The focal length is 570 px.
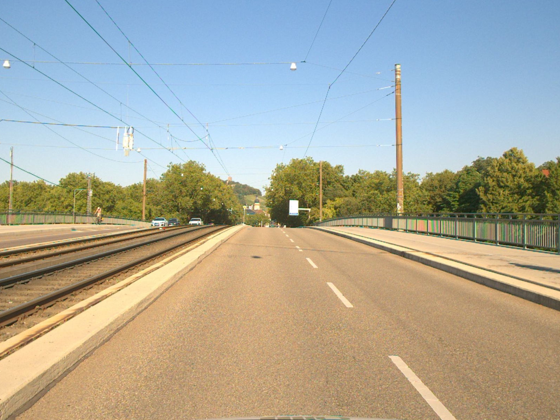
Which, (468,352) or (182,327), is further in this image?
(182,327)

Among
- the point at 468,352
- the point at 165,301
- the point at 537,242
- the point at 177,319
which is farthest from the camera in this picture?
the point at 537,242

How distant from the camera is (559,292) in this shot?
946 centimetres

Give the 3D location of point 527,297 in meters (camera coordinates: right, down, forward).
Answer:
(4.39, 1.48, 10.06)

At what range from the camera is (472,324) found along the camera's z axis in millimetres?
7603

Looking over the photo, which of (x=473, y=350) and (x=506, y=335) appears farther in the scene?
(x=506, y=335)

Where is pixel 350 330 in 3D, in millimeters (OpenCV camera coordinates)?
(894, 1451, 7148)

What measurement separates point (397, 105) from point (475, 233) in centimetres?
1734

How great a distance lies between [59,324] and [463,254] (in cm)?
1288

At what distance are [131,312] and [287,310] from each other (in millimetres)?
2262

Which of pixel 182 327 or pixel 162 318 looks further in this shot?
pixel 162 318

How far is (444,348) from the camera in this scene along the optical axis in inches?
248

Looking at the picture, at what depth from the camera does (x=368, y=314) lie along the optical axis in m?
8.23

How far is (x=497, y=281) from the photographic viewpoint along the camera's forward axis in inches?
454

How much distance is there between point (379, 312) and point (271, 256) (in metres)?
9.59

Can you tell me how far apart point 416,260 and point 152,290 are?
10064mm

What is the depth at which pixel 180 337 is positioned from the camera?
22.2 feet

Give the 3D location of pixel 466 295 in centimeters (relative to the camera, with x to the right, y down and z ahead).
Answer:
(334, 146, 1020)

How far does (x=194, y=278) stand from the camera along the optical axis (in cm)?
1213

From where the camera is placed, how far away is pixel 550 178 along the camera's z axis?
6005cm

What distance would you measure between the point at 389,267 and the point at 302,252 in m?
5.24

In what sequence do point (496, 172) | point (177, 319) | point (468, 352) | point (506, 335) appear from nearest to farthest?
point (468, 352) < point (506, 335) < point (177, 319) < point (496, 172)

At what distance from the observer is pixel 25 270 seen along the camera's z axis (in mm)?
12470
